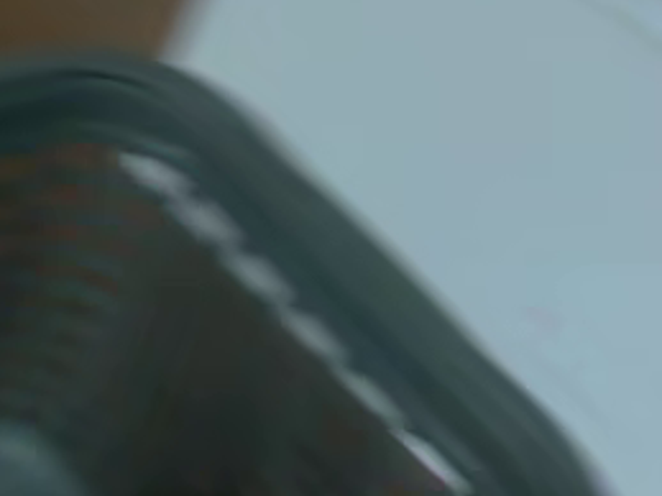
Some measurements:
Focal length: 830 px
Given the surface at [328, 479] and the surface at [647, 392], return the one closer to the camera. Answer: The surface at [328, 479]
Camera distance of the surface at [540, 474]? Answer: 30.8 cm
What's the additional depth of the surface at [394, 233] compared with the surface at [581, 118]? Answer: 9.0 cm
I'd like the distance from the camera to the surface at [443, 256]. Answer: 60.2 cm
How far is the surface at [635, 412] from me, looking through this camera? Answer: 56.9 cm
